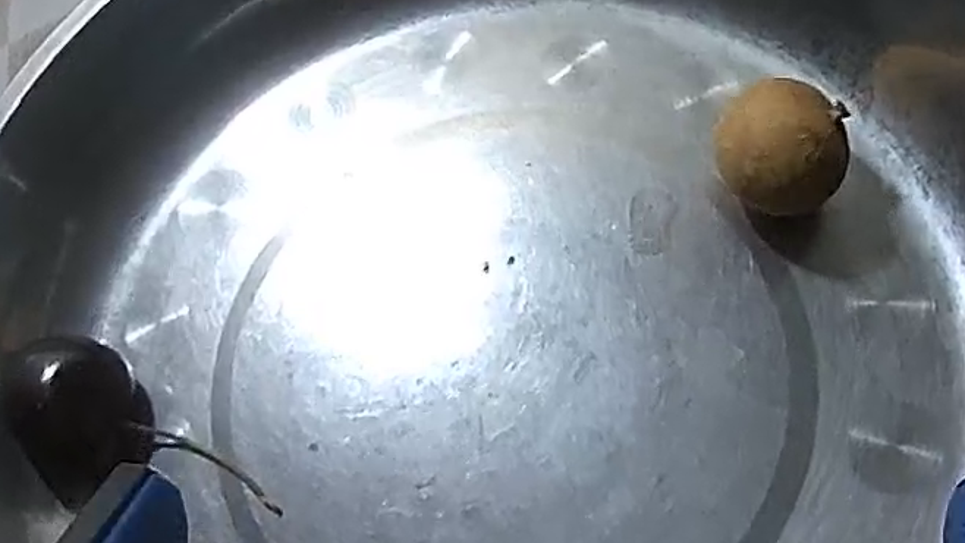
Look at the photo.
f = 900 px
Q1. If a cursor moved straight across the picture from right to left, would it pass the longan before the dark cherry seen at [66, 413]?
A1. yes

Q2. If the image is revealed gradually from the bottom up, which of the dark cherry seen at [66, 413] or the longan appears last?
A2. the longan

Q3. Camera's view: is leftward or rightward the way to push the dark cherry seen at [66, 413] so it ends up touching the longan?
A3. rightward

